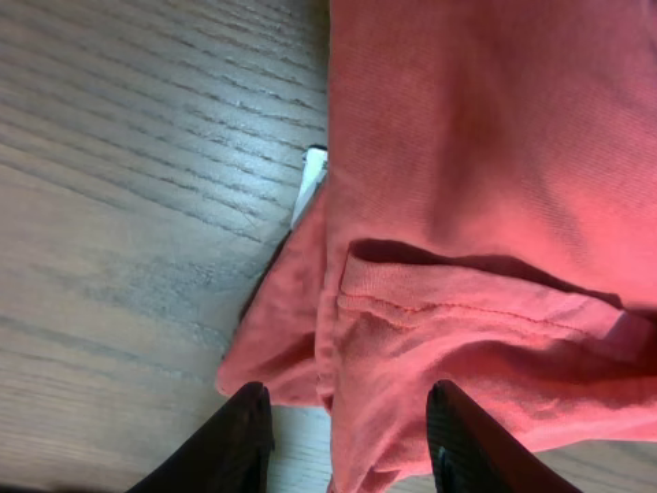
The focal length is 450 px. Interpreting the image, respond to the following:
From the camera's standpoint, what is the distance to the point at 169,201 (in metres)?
0.156

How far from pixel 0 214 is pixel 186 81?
8.7 cm

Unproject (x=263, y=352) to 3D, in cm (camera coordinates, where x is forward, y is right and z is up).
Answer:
(18.3, -2.6, -4.3)

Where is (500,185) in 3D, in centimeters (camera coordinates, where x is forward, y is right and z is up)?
(12.8, 5.1, 1.8)

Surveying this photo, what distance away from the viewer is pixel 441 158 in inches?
5.10

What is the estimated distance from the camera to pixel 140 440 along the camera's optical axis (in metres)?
0.230

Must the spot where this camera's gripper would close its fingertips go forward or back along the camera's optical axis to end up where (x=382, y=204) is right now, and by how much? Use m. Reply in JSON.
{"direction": "forward", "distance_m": 0.042}

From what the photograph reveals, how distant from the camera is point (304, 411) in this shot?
212mm

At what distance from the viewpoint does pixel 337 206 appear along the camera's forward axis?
5.53 inches

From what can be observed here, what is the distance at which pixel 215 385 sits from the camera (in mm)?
202

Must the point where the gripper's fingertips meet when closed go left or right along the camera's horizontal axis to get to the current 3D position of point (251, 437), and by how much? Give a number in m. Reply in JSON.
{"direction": "left", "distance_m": 0.017}

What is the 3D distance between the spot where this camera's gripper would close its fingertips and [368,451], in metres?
0.108

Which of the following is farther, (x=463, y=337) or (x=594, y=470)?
(x=594, y=470)

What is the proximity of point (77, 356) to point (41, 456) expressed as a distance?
86 millimetres

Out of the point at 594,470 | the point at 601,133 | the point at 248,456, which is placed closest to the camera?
the point at 248,456

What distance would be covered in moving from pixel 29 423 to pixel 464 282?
0.222 metres

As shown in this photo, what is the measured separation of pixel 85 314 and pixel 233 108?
110 mm

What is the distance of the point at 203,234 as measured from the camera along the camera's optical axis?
0.163m

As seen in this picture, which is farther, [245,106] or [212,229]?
[212,229]

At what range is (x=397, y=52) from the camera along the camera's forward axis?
119mm

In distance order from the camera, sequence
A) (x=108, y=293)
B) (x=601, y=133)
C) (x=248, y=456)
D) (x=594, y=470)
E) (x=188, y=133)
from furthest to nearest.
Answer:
1. (x=594, y=470)
2. (x=108, y=293)
3. (x=188, y=133)
4. (x=601, y=133)
5. (x=248, y=456)

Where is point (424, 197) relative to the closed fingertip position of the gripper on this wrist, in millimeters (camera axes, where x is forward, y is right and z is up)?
(40, 26, 49)

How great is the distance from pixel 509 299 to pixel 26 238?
6.91 inches

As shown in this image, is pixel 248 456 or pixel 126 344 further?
pixel 126 344

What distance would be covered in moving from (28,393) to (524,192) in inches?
9.15

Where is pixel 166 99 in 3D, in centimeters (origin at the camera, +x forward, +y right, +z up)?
(13.8, -4.9, 4.5)

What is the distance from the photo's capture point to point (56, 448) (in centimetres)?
23.6
